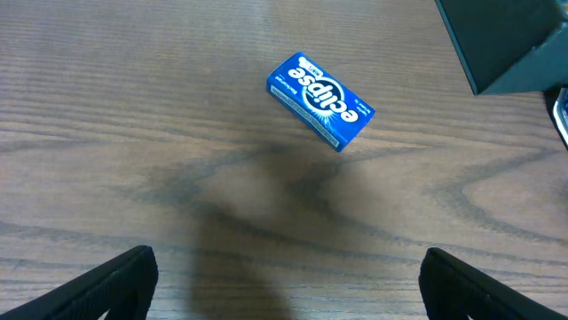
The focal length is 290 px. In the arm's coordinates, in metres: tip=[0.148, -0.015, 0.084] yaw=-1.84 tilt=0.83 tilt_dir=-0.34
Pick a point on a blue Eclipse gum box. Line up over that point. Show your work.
Blue Eclipse gum box: at (314, 96)
Going straight down, the gripper lands at: (273, 268)
Gap right in the image ≈ 0.027 m
Gap up in the image ≈ 0.116 m
Image right, in the arm's axes = (cos(yaw), sin(yaw)) = (cos(-1.84), sin(-1.84)) = (-0.266, -0.964)
Image up, in the arm's axes = (-sin(yaw), cos(yaw)) = (0.964, -0.266)
Move = gap right × image right + gap up × image up = 0.027 × (-0.266, -0.964) + 0.116 × (0.964, -0.266) = (0.105, -0.057) m
Goal = tip + move = (0.148, -0.015) + (0.105, -0.057) = (0.253, -0.072) m
Length of the move = √(0.105² + (-0.057)²) = 0.119 m
Lined up already (within 0.02 m)? 0.119 ≥ 0.02, so no
